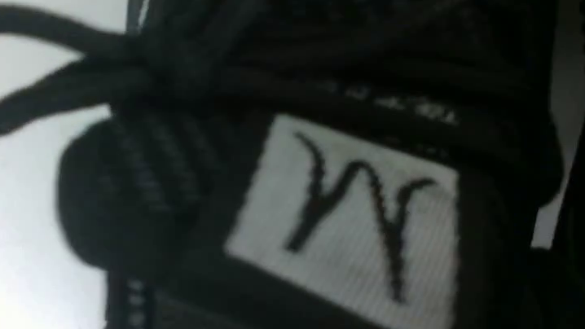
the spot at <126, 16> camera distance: 184 millimetres
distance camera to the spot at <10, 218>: 192 millimetres
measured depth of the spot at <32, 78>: 186 millimetres
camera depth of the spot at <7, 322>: 197 millimetres
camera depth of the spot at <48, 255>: 195 millimetres
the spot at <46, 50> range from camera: 186 millimetres
